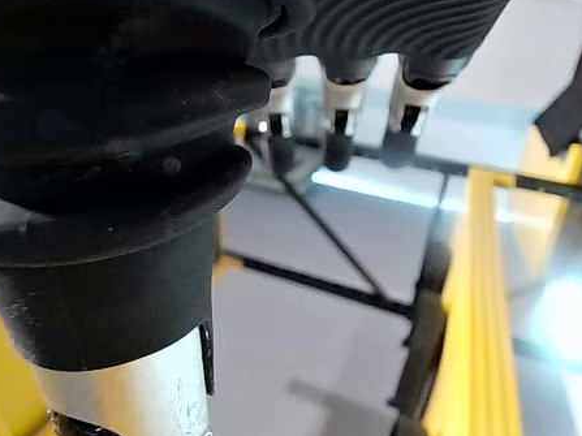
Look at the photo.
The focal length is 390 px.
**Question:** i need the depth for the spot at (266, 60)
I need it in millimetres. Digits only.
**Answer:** 111

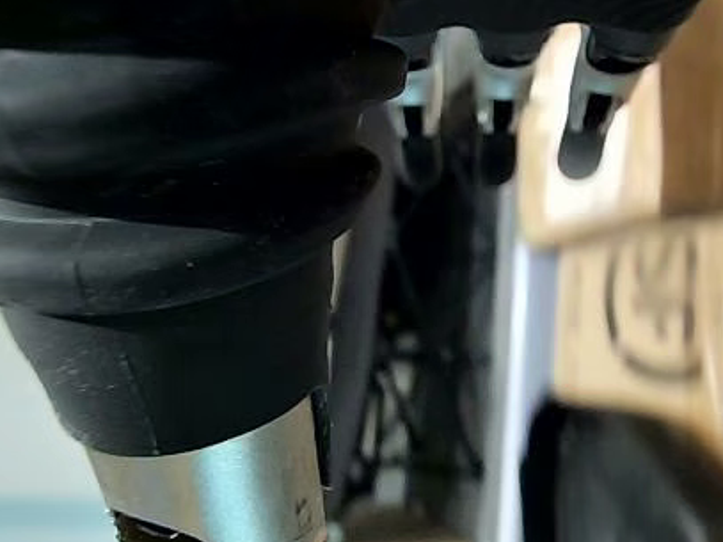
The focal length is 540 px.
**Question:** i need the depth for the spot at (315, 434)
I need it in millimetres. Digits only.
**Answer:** 87

